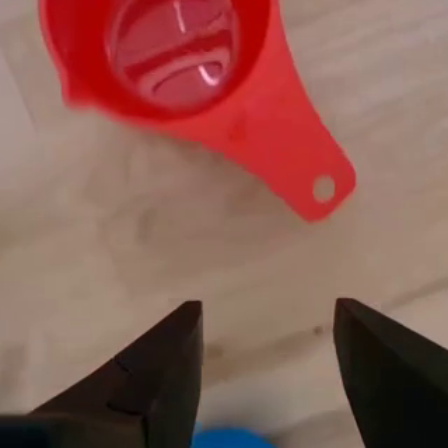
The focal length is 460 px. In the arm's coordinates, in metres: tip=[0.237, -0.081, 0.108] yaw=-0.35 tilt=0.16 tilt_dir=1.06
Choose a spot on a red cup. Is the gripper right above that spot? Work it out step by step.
Red cup: pixel (161, 42)
Where the gripper would land: (242, 233)
Offset right in the image ≈ -0.037 m
Offset up in the image ≈ 0.091 m
Image right, in the arm's axes = (cos(yaw), sin(yaw)) = (cos(-0.35), sin(-0.35)) = (0.939, -0.343)
Image up, in the arm's axes = (-sin(yaw), cos(yaw)) = (0.343, 0.939)
Move = offset right × image right + offset up × image up = -0.037 × (0.939, -0.343) + 0.091 × (0.343, 0.939) = (-0.004, 0.098) m
Target = tip + move = (0.237, -0.081) + (-0.004, 0.098) = (0.233, 0.017) m
Length of the move = √((-0.004)² + 0.098²) = 0.098 m
Lined up (within 0.02 m)? 0.098 ≥ 0.02, so no
